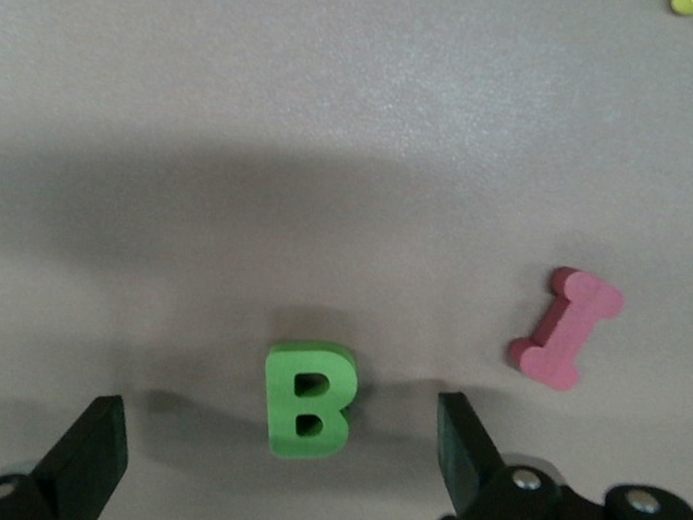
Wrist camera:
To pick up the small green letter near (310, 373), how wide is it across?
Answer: roughly 0.9 in
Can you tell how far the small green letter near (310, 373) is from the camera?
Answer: 5.9 in, roughly.
